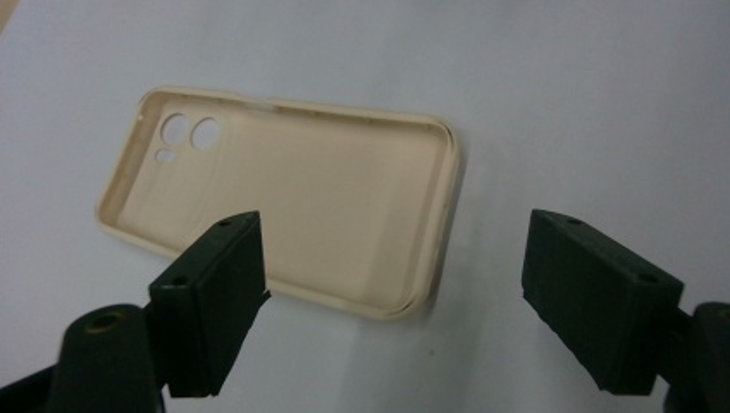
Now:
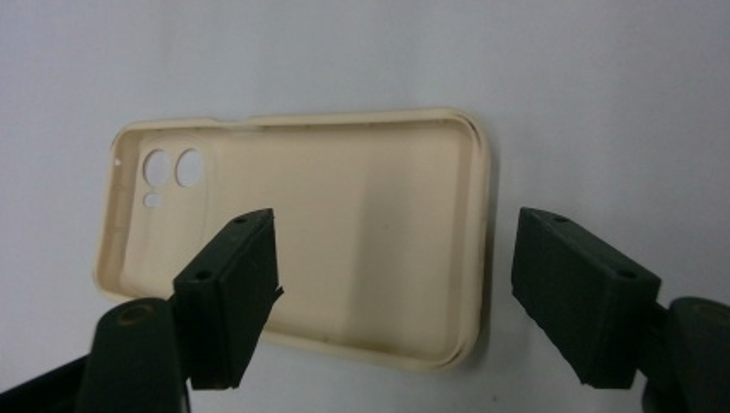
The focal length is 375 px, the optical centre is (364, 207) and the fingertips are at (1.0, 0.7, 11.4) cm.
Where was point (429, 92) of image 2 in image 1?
[421, 103]
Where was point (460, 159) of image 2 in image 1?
[435, 160]
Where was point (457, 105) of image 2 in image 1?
[440, 115]
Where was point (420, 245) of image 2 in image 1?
[392, 220]
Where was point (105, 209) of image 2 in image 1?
[120, 154]
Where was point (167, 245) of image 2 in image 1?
[170, 196]
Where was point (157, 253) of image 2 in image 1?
[157, 203]
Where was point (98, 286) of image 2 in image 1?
[99, 220]
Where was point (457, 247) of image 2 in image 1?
[421, 227]
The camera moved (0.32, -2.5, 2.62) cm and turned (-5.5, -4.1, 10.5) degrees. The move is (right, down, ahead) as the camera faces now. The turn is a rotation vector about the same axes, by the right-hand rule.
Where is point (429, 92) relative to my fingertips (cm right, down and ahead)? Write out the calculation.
Match in image 1: (421, 103)
Lens distortion: small
Corrected for the turn = (421, 103) rotated by (5.5, 4.1, -10.5) degrees = (427, 50)
Parallax in y = 50 - 92 = -42 px
Pixels from centre = 50 - 207 = -157 px
Depth = (focal length × move down - pixels from centre × move ahead) / parallax = (375 × (-2.5) - (-157) × 2.62) / (-42) = (-937.5 - (-411.34)) / (-42) = -526.16 / (-42) = 12.5 cm
Right of the camera = (x - centre x) × depth / focal length = (429 - 364) × 12.5 / 375 = 2.2 cm
Down from the camera = (y - centre y) × depth / focal length = (92 - 207) × 12.5 / 375 = -3.8 cm
From the fingertips = (right, down, depth) - fingertips = (2.2, -3.8, 12.5) - (1.0, 0.7, 11.4) = (1.2, -4.5, 1.1) cm
If I closed now, would that point be between the fingertips? no
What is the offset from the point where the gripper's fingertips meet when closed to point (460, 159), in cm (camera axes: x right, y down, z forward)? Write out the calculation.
Match in image 1: (435, 160)
Lens distortion: small
Corrected for the turn = (435, 160) rotated by (5.5, 4.1, -10.5) degrees = (451, 107)
Parallax in y = 107 - 159 = -52 px
Pixels from centre = 107 - 207 = -100 px
Depth = (focal length × move down - pixels from centre × move ahead) / parallax = (375 × (-2.5) - (-100) × 2.62) / (-52) = (-937.5 - (-262)) / (-52) = -675.5 / (-52) = 13.0 cm
Right of the camera = (x - centre x) × depth / focal length = (460 - 364) × 13.0 / 375 = 3.3 cm
Down from the camera = (y - centre y) × depth / focal length = (159 - 207) × 13.0 / 375 = -1.7 cm
From the fingertips = (right, down, depth) - fingertips = (3.3, -1.7, 13.0) - (1.0, 0.7, 11.4) = (2.3, -2.4, 1.6) cm
If I closed now, would that point be between the fingertips? no
